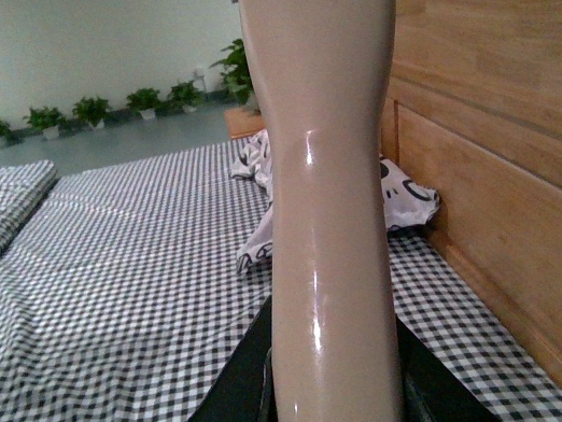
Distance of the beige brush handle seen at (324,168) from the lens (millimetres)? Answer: Maybe 86 millimetres.
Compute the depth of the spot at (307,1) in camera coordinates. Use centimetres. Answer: 9.6 centimetres, roughly.
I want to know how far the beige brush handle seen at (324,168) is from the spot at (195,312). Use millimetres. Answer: ~723 millimetres
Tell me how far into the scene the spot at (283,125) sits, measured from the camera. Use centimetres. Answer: It's about 9.4 centimetres away.
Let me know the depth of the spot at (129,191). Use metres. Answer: Somewhere near 1.299 metres.
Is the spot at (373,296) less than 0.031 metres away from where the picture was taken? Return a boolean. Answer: False
